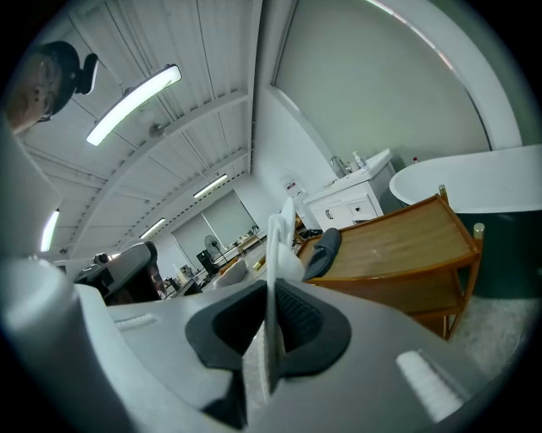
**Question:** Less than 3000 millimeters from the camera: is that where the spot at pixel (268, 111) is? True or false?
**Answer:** true

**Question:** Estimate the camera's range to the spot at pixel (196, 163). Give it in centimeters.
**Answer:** approx. 289.3 centimeters

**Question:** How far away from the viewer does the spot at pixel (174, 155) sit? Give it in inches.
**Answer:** approx. 83.6 inches

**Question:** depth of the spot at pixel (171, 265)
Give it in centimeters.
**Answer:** approx. 448.3 centimeters

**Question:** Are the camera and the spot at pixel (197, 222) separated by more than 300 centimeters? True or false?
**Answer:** true

